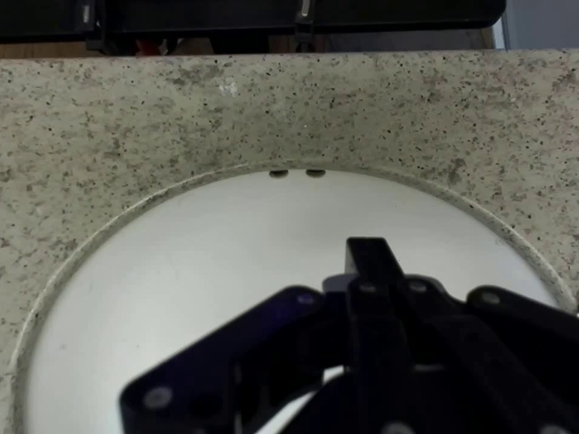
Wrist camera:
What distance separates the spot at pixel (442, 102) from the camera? Looks like 36.0 centimeters.
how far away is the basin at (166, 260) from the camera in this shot Looks like 34.0 centimeters.
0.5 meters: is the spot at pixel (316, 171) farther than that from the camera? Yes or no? no
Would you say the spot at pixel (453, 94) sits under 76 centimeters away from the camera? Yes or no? yes
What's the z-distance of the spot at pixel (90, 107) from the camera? Roughly 35.1 centimeters from the viewpoint.
